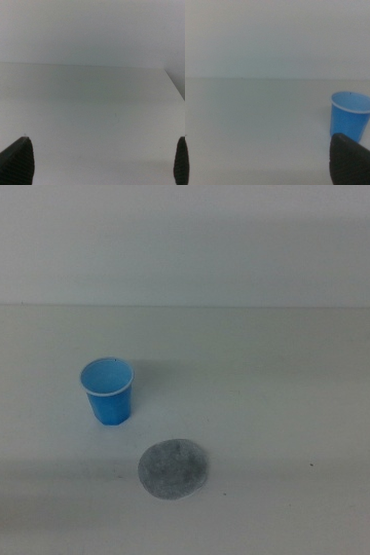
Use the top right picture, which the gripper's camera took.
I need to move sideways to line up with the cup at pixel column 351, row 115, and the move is 15.1 centimeters right.
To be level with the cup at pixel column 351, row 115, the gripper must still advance 22.2 centimeters.
